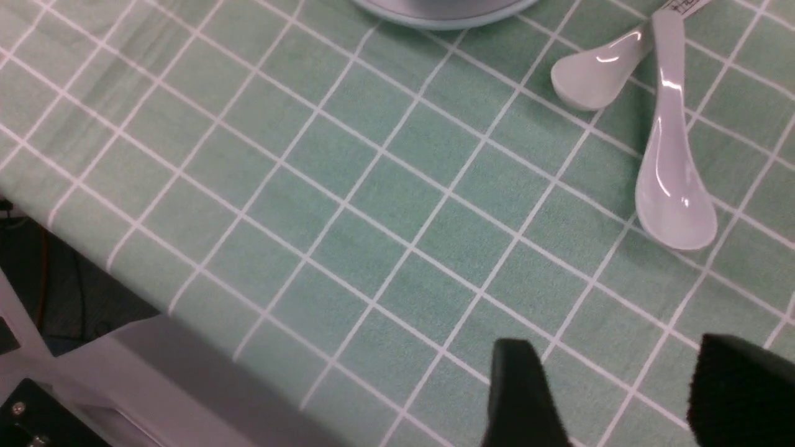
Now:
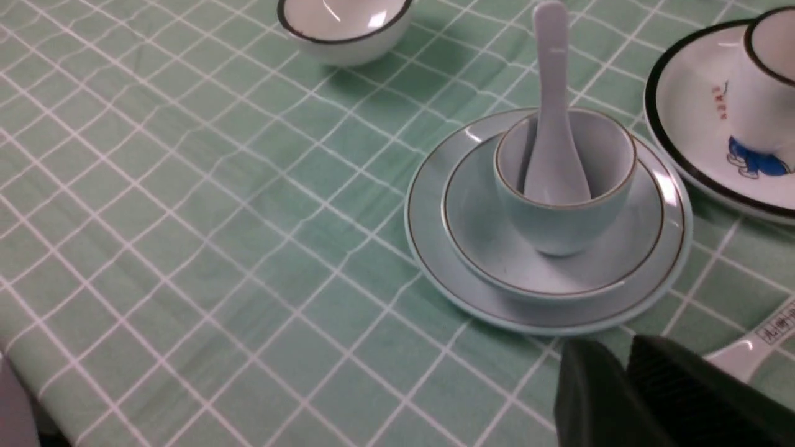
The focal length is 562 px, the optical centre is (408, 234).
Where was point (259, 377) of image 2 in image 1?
[168, 99]
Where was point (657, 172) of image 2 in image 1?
out of view
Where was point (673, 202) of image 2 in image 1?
out of view
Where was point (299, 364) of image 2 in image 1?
[207, 83]
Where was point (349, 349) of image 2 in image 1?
[256, 66]
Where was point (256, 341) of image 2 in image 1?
[157, 64]
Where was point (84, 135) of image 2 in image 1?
out of view
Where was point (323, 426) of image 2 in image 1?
[240, 139]
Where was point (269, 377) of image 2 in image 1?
[177, 98]
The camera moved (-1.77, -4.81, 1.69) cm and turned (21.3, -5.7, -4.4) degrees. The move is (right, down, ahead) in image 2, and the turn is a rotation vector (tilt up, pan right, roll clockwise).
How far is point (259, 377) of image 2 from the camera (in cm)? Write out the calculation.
Same point in image 1: (168, 99)
Lens distortion: small
With the camera's turn undone = (168, 99) rotated by (-21.3, 5.7, 4.4) degrees = (239, 297)
Disparity in y = 297 - 377 = -80 px
Pixels from centre = 297 - 234 = 63 px
Depth = (focal length × move down - pixels from centre × move ahead) / disparity = (562 × (-4.81) - 63 × 1.69) / (-80) = (-2703.22 - 106.47) / (-80) = -2809.69 / (-80) = 35.1 cm
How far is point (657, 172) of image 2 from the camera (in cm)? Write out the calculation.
Same point in image 1: out of view, so can't triangulate
Depth by eye ≈ 38.2 cm
